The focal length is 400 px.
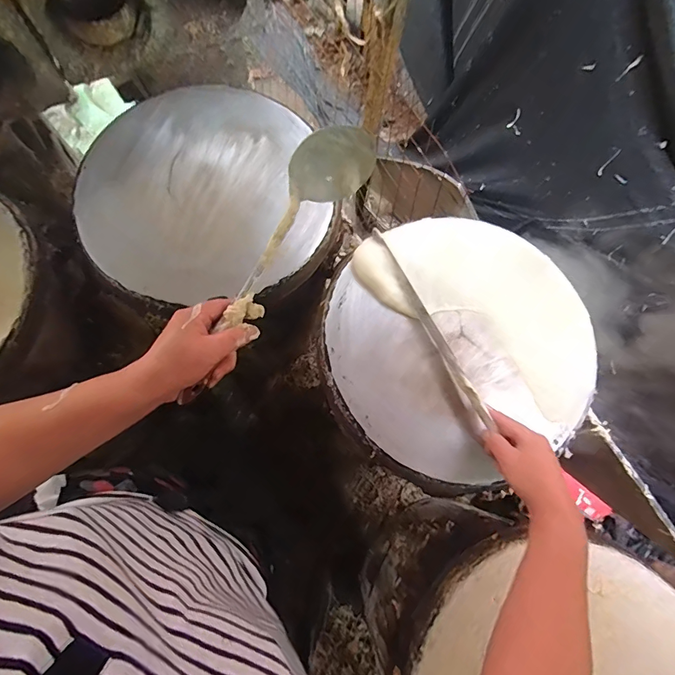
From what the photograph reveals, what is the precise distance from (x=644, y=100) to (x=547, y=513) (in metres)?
0.928

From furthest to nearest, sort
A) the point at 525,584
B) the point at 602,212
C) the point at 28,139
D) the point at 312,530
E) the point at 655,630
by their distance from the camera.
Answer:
the point at 312,530, the point at 602,212, the point at 28,139, the point at 655,630, the point at 525,584

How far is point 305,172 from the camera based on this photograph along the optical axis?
1.445ft

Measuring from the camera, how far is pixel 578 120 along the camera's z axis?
3.238 ft

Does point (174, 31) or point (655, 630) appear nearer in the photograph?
point (655, 630)

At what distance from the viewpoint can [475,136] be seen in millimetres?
1217

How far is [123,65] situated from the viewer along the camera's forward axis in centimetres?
70.7

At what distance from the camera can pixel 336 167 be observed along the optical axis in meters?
0.451

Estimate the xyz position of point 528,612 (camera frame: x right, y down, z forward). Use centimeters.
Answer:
(16.7, 24.1, 35.0)

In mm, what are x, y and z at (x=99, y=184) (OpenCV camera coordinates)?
(-349, -225, 588)

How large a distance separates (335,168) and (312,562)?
1.154 m

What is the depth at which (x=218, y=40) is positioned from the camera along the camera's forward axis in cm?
71.5

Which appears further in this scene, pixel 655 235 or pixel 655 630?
pixel 655 235

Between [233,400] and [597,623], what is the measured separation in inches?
43.86

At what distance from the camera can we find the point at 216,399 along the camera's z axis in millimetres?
1349

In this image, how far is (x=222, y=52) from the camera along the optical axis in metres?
0.742

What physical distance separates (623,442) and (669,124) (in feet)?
3.404

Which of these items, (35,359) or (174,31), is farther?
(174,31)

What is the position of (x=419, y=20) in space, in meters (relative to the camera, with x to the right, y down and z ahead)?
(0.258, -0.992, 1.252)

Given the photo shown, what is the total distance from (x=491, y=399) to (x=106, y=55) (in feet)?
2.847

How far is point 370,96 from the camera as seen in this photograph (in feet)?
3.290

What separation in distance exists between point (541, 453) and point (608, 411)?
1274 mm

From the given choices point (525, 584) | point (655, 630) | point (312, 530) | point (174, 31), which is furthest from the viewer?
point (312, 530)
